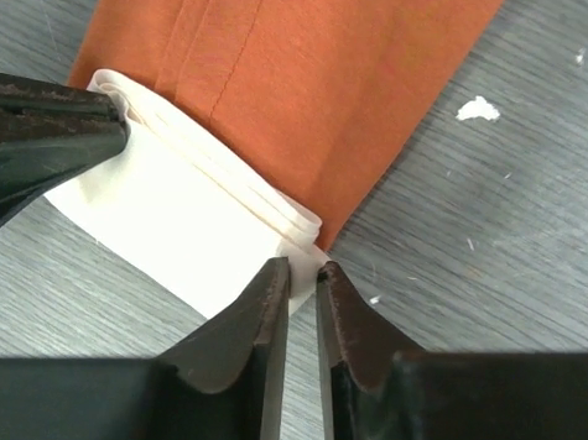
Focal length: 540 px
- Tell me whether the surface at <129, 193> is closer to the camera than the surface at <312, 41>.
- no
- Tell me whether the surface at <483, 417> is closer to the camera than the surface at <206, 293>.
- yes
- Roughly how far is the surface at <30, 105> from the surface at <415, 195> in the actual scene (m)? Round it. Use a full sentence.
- The distance of the surface at <30, 105> from the surface at <415, 195> is about 0.10 metres.
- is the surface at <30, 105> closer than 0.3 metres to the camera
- yes
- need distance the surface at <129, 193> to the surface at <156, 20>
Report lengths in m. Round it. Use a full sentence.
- Going straight from the surface at <129, 193> to the surface at <156, 20> covers 0.05 metres.
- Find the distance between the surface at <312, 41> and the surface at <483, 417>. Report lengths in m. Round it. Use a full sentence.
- The estimated distance from the surface at <483, 417> to the surface at <312, 41> is 0.12 metres.
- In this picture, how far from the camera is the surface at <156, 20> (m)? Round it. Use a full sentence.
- From the viewpoint of this photo, the surface at <156, 20> is 0.15 metres away.
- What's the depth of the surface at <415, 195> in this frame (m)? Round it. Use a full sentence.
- Measured from the camera, the surface at <415, 195> is 0.15 metres away.
